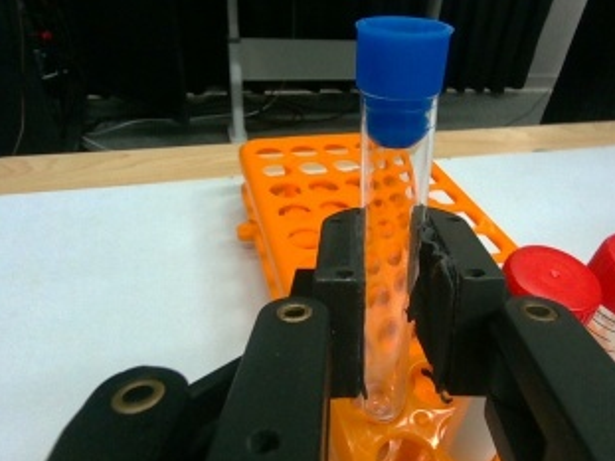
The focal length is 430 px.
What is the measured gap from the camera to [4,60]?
44.92 inches

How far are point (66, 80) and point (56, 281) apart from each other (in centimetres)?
159.0

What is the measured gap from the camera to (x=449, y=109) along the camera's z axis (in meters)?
2.132

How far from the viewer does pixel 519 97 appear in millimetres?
2337

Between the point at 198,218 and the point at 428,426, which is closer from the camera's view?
the point at 428,426

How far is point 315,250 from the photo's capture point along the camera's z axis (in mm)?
206

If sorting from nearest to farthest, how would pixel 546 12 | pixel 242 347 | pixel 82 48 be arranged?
pixel 242 347 → pixel 82 48 → pixel 546 12

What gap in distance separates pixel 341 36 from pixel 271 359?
6.616 ft

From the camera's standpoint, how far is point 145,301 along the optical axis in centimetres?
23.9

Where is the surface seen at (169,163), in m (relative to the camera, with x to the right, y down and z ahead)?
(-0.120, -0.059, 0.390)

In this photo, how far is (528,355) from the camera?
58mm

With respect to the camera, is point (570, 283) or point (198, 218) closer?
point (570, 283)

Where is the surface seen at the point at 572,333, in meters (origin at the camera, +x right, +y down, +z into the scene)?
(0.040, 0.016, 0.061)

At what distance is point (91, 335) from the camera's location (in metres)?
0.221

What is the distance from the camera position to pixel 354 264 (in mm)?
82

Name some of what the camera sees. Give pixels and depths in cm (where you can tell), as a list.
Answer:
- clear blue-capped glass tube (396, 143)
- orange plastic rack (345, 192): 24.9 cm

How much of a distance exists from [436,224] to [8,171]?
0.392 m

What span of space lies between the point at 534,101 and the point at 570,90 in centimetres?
113.7
